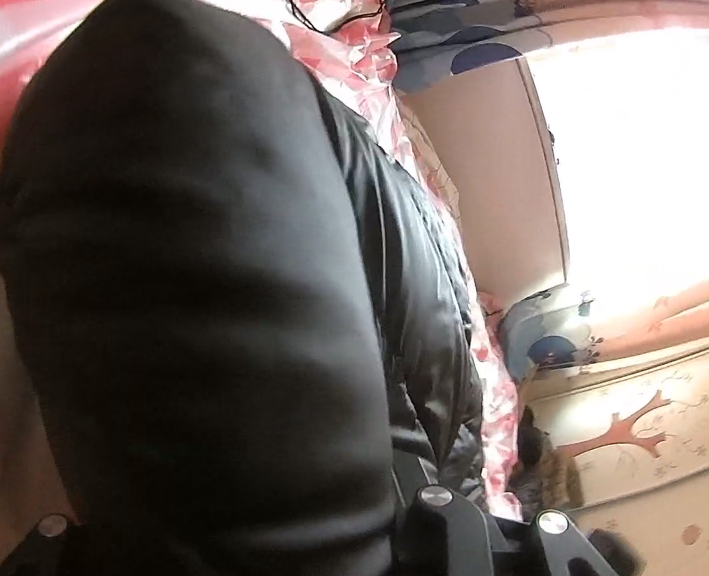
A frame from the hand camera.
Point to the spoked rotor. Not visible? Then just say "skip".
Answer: skip
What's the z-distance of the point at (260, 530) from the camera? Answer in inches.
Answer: 2.2
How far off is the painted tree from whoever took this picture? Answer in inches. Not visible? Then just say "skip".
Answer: 60.2
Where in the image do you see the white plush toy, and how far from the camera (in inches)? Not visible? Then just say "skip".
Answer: skip
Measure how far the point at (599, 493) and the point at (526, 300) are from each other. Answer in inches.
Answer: 39.1
